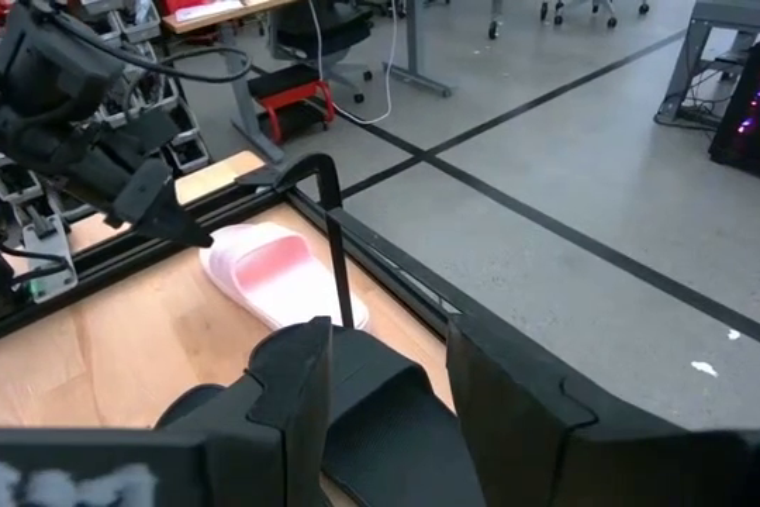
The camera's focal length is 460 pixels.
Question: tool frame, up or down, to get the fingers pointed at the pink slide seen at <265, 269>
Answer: down

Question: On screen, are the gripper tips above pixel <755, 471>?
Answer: yes

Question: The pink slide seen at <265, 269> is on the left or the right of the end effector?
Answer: left

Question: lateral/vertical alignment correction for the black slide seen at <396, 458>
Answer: 0.023 meters right; 0.171 meters down

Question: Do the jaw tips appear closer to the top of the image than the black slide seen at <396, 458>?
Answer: yes

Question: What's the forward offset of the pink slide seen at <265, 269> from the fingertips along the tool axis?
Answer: 0.364 meters

